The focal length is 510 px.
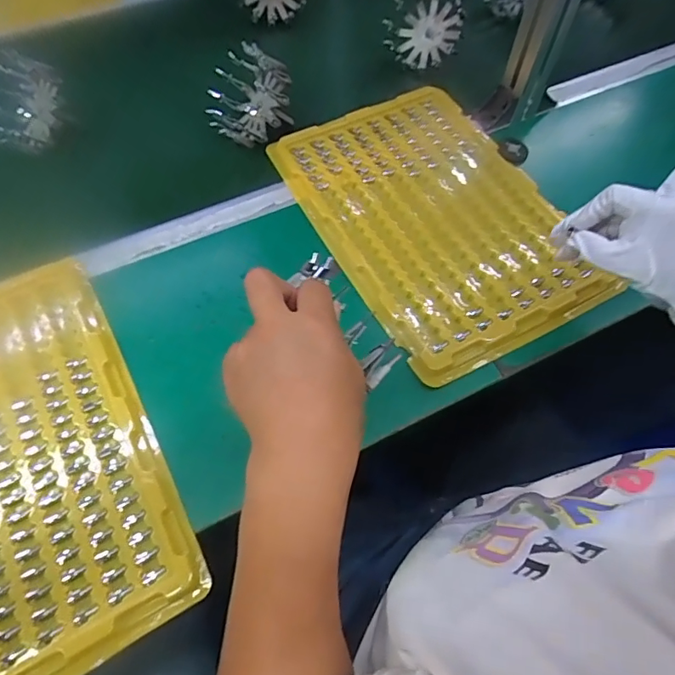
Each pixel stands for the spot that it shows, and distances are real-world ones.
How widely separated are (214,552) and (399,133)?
556mm

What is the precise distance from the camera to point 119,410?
470mm

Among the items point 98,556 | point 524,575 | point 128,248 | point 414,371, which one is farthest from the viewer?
point 128,248

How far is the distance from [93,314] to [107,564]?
0.793 feet

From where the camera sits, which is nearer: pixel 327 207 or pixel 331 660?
pixel 331 660

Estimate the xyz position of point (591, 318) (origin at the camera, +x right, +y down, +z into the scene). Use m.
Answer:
(0.263, -0.020, 0.524)

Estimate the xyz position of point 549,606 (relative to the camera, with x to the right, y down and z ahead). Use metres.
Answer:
(0.086, 0.109, 0.204)

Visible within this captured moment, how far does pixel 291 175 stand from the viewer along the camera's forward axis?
0.613 metres

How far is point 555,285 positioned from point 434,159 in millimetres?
228

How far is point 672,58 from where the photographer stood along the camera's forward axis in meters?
0.745

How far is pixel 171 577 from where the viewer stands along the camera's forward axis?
0.400m

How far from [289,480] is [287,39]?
0.750 metres

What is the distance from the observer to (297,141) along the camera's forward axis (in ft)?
2.102

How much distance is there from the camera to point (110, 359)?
0.494 metres

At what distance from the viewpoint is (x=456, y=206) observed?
59.8 cm

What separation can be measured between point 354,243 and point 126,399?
284mm

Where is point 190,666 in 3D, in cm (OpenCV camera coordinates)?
(-15.2, 34.0, 52.4)

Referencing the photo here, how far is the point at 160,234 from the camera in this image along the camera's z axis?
57.6cm

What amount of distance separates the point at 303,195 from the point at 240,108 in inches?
6.73

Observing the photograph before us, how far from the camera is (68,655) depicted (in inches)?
14.82

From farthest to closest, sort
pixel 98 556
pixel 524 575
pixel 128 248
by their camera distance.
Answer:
pixel 128 248, pixel 98 556, pixel 524 575

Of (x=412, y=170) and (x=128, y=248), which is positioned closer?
(x=128, y=248)

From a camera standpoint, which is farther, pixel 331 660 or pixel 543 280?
pixel 543 280
